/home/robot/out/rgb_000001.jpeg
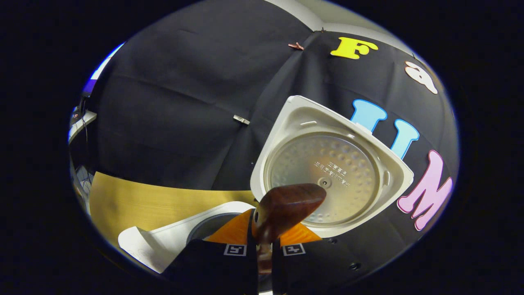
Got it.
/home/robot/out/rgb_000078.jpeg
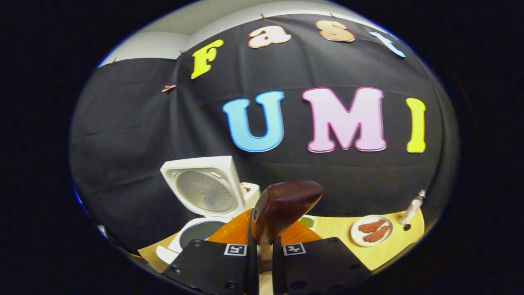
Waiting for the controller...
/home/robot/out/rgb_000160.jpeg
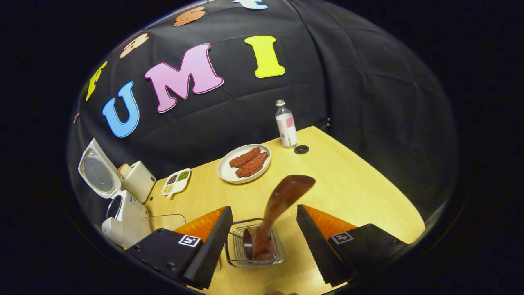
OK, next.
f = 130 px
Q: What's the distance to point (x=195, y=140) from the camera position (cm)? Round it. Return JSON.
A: {"answer_cm": 60}
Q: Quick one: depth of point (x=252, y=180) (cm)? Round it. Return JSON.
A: {"answer_cm": 39}
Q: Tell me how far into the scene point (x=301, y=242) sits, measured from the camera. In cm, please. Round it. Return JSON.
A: {"answer_cm": 19}
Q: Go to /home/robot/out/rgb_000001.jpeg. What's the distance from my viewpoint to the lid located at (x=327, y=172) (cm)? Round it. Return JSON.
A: {"answer_cm": 17}
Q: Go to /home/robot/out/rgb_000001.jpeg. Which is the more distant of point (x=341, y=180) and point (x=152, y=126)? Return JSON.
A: {"answer": "point (x=152, y=126)"}
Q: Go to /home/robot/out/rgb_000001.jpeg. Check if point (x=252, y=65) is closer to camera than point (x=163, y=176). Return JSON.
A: {"answer": true}
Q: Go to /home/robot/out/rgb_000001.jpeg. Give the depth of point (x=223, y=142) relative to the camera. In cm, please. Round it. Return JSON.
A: {"answer_cm": 87}
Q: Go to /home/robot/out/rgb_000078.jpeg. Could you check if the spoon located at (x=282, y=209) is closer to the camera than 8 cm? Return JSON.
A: {"answer": true}
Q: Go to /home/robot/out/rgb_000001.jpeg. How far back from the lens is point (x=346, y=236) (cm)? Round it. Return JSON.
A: {"answer_cm": 36}
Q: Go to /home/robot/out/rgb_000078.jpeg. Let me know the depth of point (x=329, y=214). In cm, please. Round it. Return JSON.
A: {"answer_cm": 56}
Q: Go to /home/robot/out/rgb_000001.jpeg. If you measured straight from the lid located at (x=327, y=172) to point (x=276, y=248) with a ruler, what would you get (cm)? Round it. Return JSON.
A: {"answer_cm": 14}
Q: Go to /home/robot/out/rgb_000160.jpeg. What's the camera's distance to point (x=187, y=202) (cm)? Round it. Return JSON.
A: {"answer_cm": 36}
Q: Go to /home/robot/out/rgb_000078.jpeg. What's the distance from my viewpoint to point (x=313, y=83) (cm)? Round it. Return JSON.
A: {"answer_cm": 47}
